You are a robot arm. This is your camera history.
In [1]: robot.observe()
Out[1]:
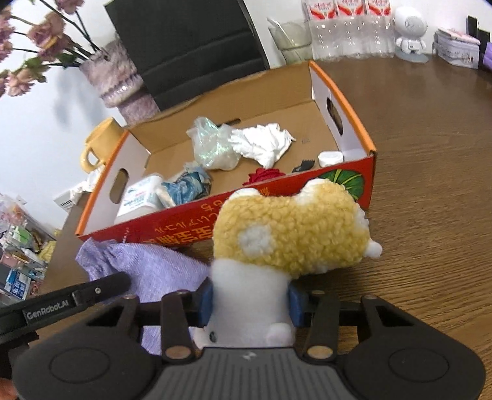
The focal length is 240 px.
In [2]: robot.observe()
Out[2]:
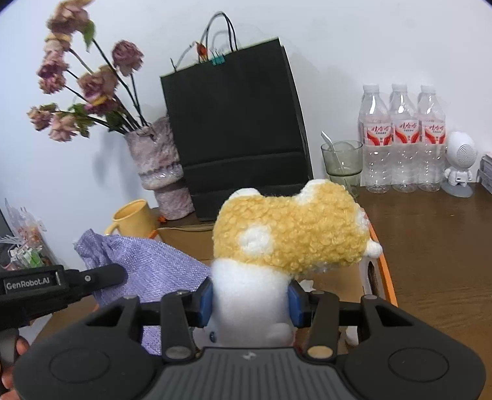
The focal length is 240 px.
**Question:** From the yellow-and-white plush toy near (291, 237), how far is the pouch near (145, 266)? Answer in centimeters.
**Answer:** 14.1

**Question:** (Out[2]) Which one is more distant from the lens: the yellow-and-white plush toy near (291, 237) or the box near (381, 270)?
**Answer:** box

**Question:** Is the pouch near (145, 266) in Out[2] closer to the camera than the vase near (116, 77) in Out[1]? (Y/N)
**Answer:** Y

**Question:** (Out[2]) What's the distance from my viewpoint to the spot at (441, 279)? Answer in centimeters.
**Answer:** 22.9

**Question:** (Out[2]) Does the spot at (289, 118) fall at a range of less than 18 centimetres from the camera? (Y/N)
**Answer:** N

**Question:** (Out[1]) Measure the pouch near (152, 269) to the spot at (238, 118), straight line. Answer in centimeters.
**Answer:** 28.0

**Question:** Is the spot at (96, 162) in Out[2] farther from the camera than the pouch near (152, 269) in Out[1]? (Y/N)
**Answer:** Y

